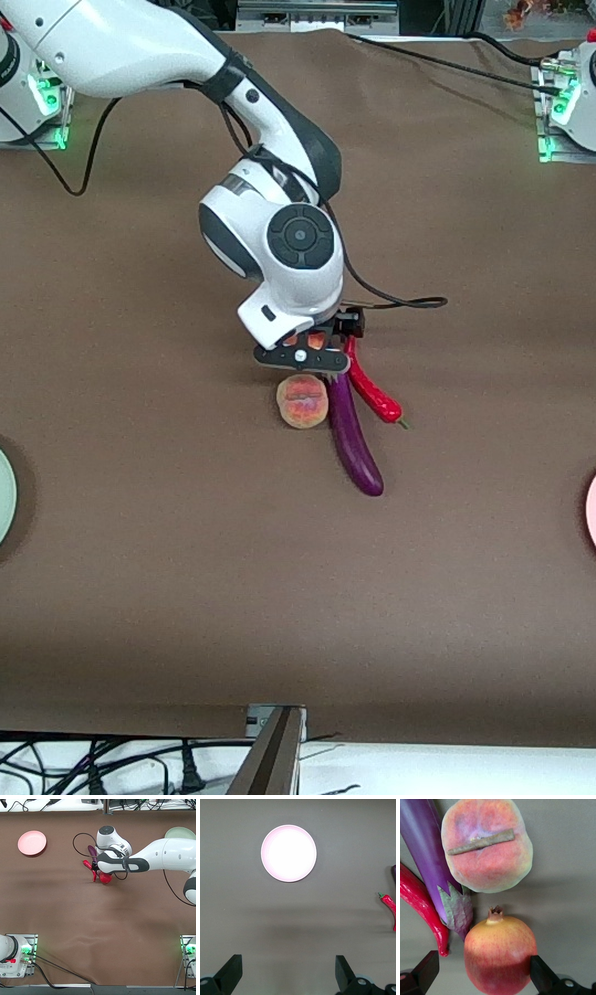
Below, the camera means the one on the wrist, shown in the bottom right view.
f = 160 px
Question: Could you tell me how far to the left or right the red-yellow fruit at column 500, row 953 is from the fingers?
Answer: Estimate: 1.4 cm right.

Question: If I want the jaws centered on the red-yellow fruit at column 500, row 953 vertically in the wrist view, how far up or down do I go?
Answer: Just 1.6 cm up.

